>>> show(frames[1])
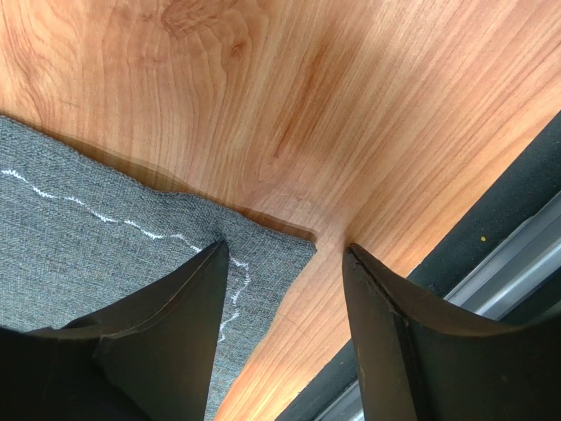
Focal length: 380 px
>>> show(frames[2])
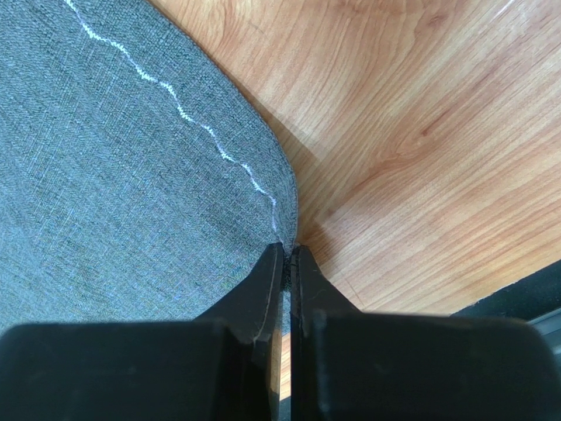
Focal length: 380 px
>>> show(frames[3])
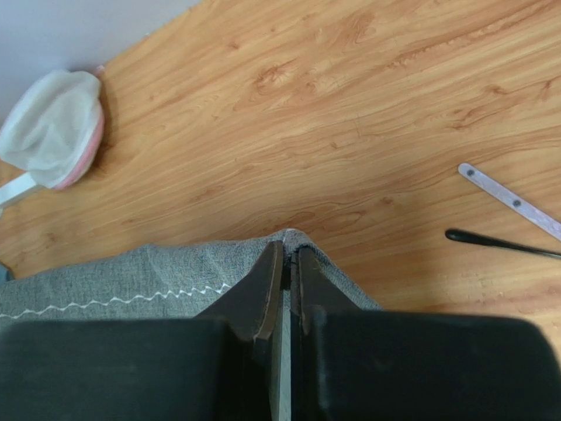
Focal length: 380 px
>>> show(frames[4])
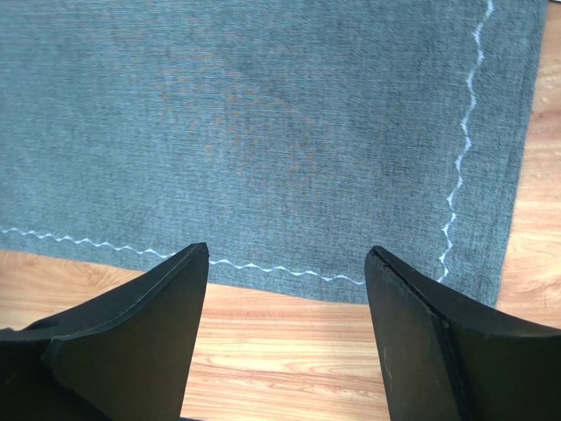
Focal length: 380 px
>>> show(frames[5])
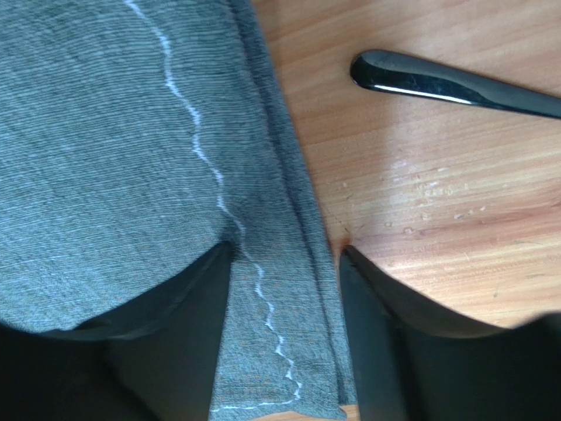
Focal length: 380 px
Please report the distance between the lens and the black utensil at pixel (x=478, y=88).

0.109 meters

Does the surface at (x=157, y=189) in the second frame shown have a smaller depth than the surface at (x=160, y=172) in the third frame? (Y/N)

Y

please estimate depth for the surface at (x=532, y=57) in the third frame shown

0.329 meters

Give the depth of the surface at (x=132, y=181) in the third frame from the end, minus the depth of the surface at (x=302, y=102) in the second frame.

0.416 meters

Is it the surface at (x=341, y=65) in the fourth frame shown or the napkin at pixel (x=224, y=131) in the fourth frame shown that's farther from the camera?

the napkin at pixel (x=224, y=131) in the fourth frame shown

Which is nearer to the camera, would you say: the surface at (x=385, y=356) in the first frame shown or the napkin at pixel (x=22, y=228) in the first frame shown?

the surface at (x=385, y=356) in the first frame shown

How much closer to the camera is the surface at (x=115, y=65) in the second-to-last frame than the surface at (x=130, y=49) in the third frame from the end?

0.300 meters

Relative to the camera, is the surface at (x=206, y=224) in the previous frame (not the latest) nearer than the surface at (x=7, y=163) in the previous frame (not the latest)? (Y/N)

Y

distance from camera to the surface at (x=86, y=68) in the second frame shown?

0.152 meters

